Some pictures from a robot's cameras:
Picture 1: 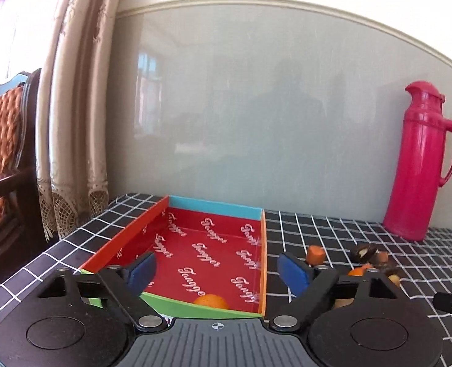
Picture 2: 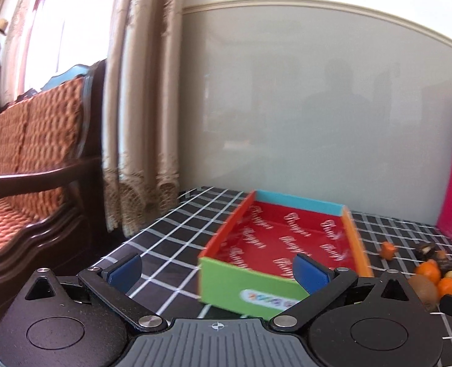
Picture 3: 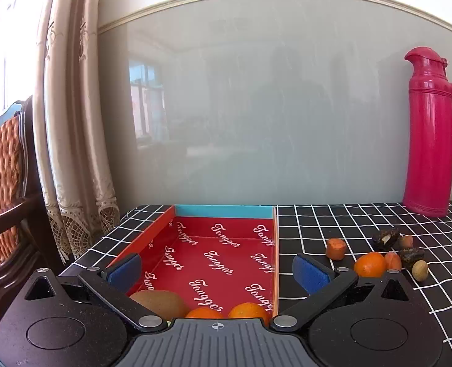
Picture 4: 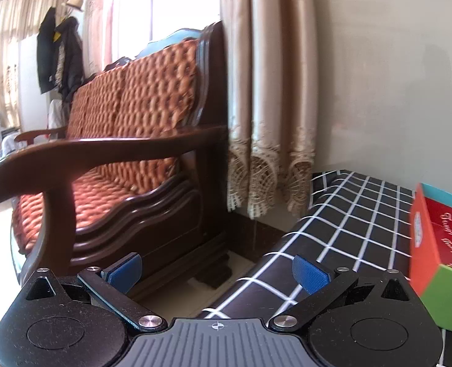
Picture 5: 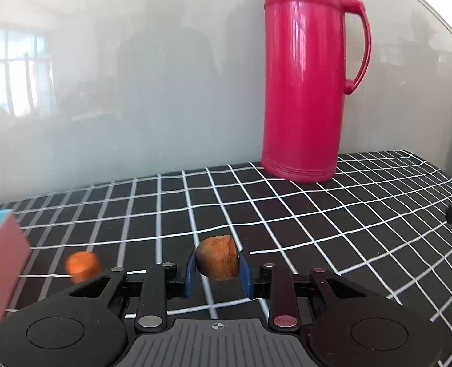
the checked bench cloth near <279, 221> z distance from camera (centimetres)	25.2
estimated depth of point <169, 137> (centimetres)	38.1
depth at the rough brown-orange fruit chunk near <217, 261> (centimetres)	12.2
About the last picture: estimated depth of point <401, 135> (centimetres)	51.4
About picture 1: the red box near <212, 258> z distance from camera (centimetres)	31.8
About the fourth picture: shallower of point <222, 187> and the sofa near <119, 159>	sofa near <119, 159>
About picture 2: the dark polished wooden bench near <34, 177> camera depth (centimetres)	38.6
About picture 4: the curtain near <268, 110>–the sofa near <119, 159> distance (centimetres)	31.4
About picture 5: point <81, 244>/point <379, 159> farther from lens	point <379, 159>
